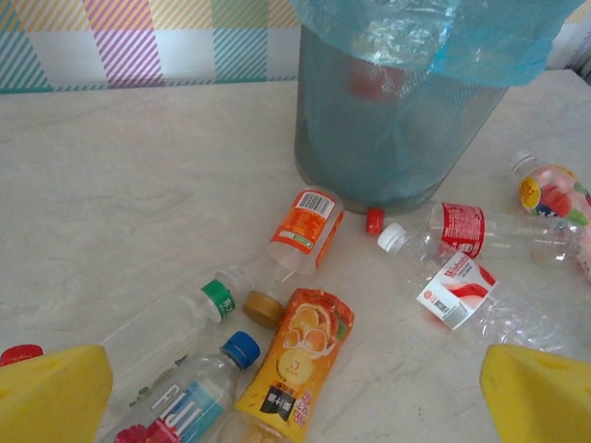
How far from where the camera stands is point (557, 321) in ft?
1.385

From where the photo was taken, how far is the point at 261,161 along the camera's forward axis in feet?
1.735

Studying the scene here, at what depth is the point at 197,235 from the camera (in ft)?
1.457

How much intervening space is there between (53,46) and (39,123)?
121 millimetres

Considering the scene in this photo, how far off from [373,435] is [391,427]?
0.063 ft

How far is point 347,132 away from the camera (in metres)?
0.397

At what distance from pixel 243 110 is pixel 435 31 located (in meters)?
0.377

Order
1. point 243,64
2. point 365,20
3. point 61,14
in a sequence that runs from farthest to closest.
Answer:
1. point 243,64
2. point 61,14
3. point 365,20

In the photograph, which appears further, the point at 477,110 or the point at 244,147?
the point at 244,147

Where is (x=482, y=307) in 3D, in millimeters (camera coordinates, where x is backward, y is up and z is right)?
(-394, -90, 195)

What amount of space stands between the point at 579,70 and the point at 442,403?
2.698 ft

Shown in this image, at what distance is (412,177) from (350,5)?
212 mm

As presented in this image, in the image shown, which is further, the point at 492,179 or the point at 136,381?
the point at 492,179

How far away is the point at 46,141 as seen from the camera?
1.682ft

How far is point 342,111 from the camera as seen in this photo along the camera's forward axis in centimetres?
38.1

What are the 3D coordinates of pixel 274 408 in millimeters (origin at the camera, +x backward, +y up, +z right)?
(-283, -141, -16)

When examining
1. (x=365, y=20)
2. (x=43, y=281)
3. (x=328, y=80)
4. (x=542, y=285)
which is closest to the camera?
(x=365, y=20)

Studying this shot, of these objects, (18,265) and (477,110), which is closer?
(477,110)

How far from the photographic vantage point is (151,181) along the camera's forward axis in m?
0.486

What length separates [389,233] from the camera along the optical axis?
0.420 m

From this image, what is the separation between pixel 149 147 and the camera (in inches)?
20.65

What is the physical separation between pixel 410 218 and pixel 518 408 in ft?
1.399

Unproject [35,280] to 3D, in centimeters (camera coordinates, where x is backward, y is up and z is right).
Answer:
(-39.0, -6.2, -27.2)
